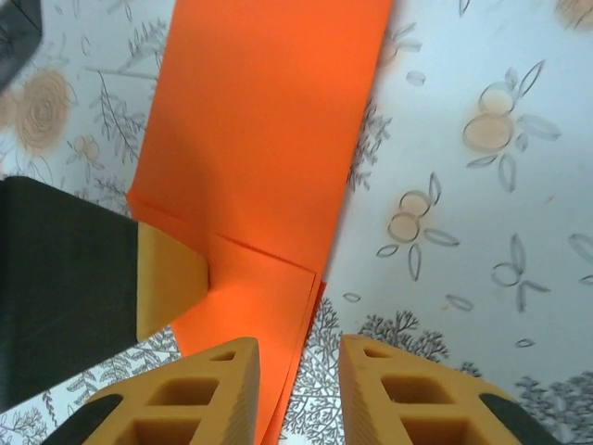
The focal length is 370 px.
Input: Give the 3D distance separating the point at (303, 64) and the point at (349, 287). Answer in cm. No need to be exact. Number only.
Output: 8
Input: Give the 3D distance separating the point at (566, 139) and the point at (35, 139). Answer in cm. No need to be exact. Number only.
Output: 24
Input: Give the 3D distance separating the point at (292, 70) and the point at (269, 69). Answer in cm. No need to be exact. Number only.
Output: 1
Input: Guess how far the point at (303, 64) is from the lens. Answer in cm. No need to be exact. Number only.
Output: 13
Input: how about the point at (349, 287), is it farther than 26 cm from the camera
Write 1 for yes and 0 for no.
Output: 0
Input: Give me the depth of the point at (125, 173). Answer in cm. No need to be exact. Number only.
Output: 17
